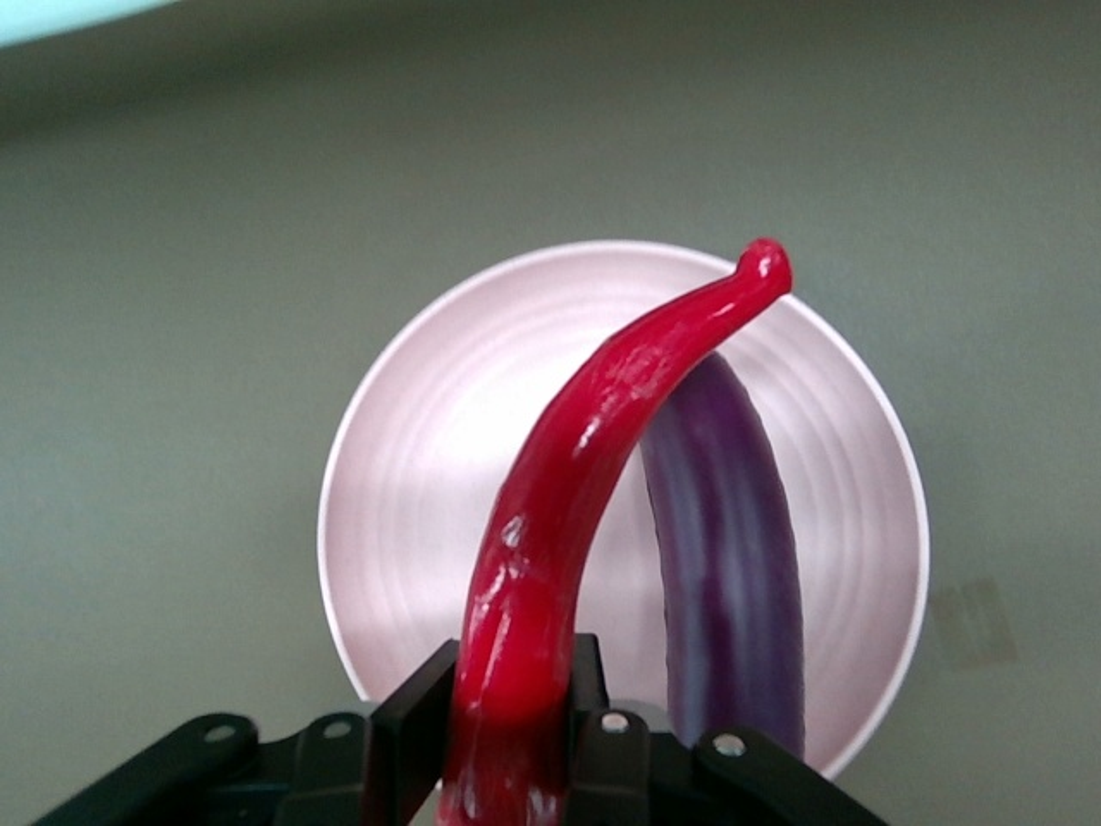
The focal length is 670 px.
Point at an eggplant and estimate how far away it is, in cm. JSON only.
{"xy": [709, 463], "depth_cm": 18.9}
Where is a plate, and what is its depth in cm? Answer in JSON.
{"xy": [441, 413], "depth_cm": 23.8}
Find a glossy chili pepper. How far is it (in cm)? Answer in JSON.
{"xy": [506, 749], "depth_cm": 11.9}
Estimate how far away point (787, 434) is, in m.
0.225
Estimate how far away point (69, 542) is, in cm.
26.9
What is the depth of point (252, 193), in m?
0.264
